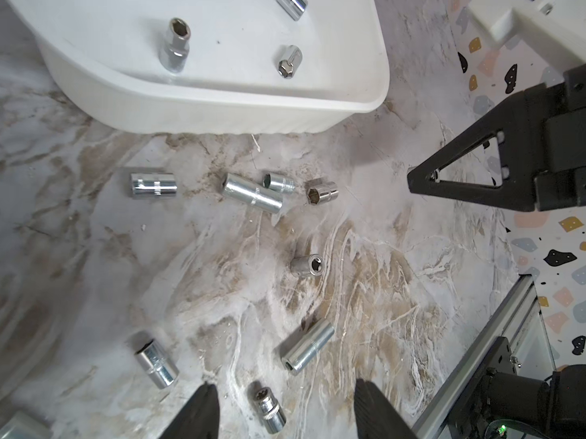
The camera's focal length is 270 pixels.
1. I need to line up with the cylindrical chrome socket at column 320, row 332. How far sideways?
For the cylindrical chrome socket at column 320, row 332: 1.0 inches to the right.
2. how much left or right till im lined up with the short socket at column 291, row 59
Best guess: 0.1 inches to the right.
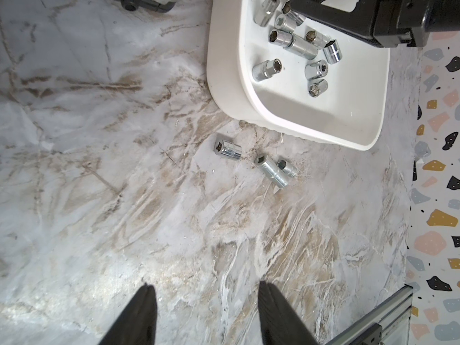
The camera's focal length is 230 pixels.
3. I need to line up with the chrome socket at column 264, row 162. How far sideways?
For the chrome socket at column 264, row 162: 2.4 inches to the right.
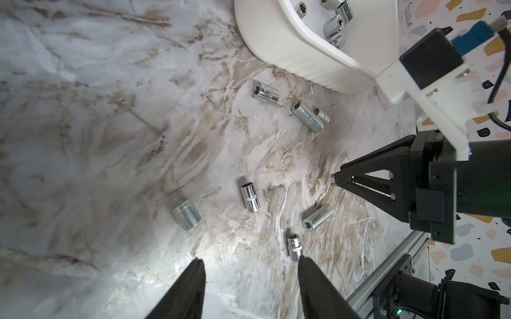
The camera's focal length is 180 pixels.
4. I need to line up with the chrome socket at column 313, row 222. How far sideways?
For the chrome socket at column 313, row 222: 2.9 inches to the right.
